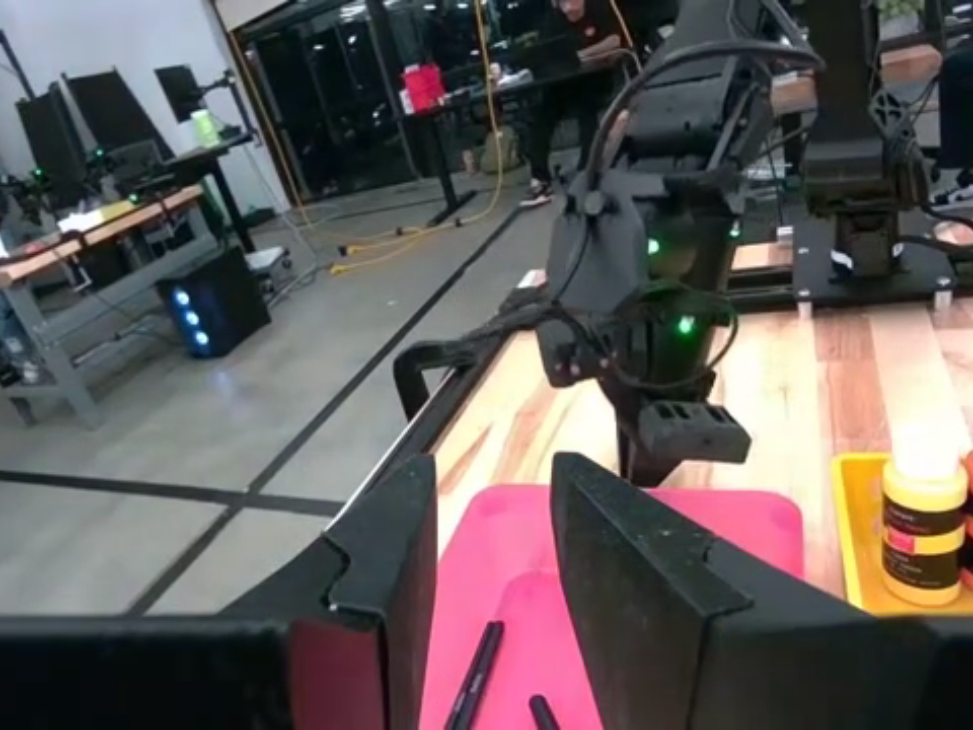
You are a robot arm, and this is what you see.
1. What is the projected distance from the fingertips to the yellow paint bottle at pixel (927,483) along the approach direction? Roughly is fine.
17 centimeters
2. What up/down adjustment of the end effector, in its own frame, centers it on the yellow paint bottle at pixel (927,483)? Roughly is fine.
10 centimeters down
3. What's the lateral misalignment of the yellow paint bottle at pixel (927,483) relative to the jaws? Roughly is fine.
22 centimeters right
